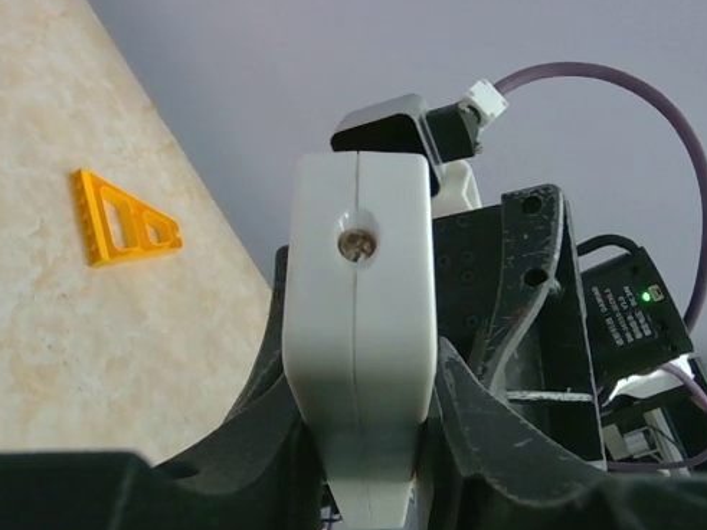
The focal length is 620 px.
camera to the point at (566, 209) longer than camera to the point at (164, 3)? Yes or no? -> no
Would you say the point at (534, 285) or the point at (389, 321) is farther from the camera? -> the point at (534, 285)
From this vantage point, how far off is the point at (324, 216)? Answer in inches. -> 3.4 inches
Which has the larger depth value, the point at (488, 513) or the point at (428, 216)? -> the point at (428, 216)
How long would a straight line from the point at (389, 321) to the point at (324, 216) be? Answer in inches. -> 0.7 inches
